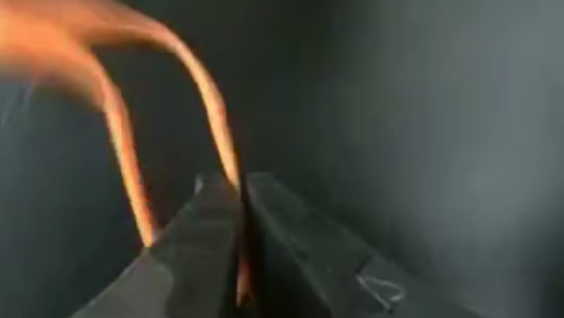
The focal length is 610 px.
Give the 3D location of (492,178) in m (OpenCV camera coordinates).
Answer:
(0.035, 0.003, 0.110)

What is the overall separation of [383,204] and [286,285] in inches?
1.51

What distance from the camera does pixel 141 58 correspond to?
11.3 centimetres

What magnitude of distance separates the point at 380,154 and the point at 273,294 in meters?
0.04

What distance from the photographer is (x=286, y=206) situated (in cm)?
9.1

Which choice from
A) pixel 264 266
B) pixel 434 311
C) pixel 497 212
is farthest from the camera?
pixel 497 212

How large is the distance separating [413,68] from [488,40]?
0.01 metres

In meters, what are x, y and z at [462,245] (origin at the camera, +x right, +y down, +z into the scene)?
(0.030, 0.014, 0.110)

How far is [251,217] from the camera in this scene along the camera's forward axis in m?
0.09

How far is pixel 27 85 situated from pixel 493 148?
88 mm

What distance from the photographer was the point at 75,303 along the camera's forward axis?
0.11 meters

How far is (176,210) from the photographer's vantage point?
112 mm

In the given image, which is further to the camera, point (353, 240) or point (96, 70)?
point (96, 70)

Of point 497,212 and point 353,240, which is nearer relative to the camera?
point 353,240

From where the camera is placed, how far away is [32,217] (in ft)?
0.37

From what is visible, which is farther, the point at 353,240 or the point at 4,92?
the point at 4,92

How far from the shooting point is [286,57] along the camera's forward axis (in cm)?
11.3

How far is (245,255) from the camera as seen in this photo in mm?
97

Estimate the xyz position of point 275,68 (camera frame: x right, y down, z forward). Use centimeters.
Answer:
(-0.1, -1.7, 11.3)

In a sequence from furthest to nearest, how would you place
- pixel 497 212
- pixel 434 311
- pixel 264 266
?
pixel 497 212 > pixel 264 266 > pixel 434 311

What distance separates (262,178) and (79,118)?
1.54 inches

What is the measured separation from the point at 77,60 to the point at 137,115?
0.63 inches

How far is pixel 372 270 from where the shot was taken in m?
0.07
